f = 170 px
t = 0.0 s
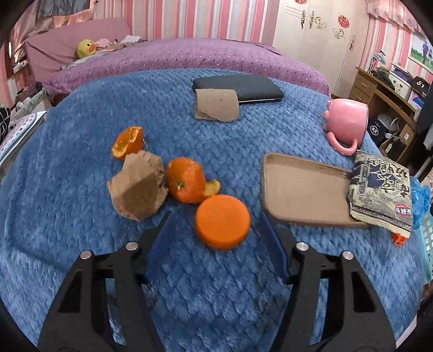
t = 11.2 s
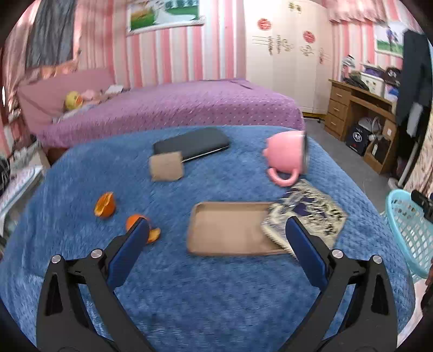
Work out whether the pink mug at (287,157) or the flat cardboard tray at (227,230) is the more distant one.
pink mug
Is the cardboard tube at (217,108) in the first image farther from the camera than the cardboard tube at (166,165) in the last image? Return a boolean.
false
